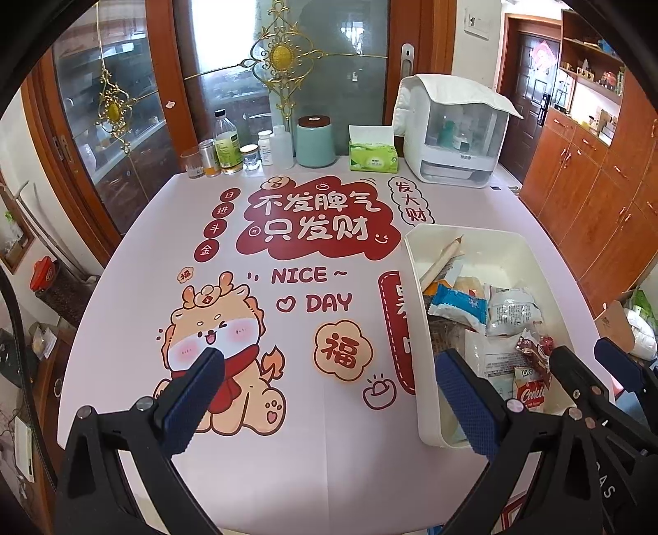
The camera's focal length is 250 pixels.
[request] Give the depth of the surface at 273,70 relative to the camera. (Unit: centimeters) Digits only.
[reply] 51.5
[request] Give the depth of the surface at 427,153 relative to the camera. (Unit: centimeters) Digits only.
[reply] 53.1
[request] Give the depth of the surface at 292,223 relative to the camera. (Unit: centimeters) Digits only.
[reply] 50.8
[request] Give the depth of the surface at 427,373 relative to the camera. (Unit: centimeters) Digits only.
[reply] 24.4
